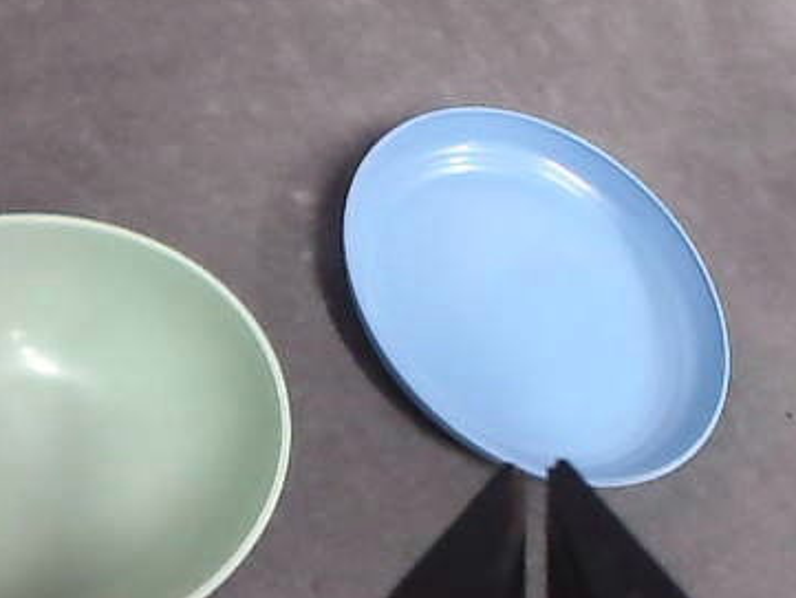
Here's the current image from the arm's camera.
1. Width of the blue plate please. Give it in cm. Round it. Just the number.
20
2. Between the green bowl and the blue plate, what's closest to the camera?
green bowl
